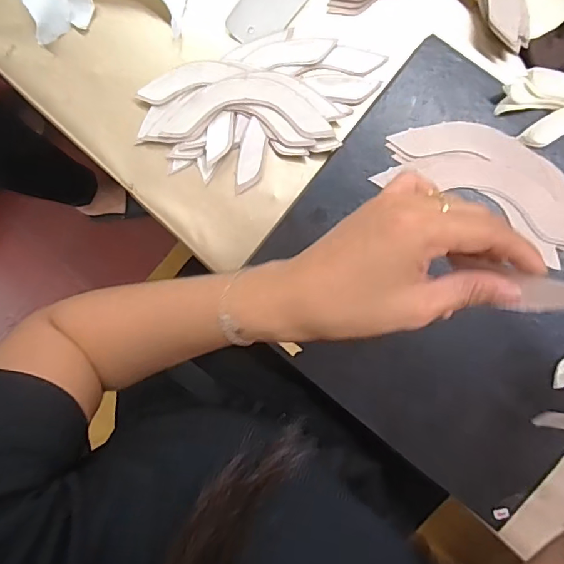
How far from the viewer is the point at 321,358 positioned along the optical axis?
1.411 feet

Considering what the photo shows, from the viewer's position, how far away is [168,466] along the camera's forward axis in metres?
0.248

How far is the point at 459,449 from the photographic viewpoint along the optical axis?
0.442m

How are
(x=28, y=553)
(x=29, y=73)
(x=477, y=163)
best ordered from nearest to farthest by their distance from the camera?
(x=28, y=553), (x=477, y=163), (x=29, y=73)

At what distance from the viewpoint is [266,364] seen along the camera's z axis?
50.7 cm

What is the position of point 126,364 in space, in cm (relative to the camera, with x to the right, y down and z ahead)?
(-10.9, 5.5, 32.3)

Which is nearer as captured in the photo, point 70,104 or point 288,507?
point 288,507

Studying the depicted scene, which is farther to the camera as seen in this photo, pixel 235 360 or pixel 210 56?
pixel 235 360

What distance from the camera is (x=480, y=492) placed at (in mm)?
440

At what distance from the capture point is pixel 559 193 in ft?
1.334

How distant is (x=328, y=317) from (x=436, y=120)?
25.2 cm

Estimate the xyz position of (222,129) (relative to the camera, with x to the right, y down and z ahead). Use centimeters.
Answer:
(-5.8, -14.8, 43.6)

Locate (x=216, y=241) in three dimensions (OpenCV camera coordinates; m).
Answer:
(-0.065, -0.041, 0.454)

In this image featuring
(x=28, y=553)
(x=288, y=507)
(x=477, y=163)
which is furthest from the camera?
(x=477, y=163)

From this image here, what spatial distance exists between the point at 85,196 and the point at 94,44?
0.639 metres

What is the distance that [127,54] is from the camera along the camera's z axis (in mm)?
449

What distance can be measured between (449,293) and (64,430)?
0.725 feet

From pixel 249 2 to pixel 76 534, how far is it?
444 mm

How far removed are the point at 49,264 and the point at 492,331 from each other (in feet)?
3.840

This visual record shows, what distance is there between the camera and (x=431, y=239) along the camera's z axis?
22.6 cm

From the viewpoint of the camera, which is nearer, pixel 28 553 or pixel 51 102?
pixel 28 553

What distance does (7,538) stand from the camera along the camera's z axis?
16.9 centimetres

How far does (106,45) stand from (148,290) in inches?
11.61
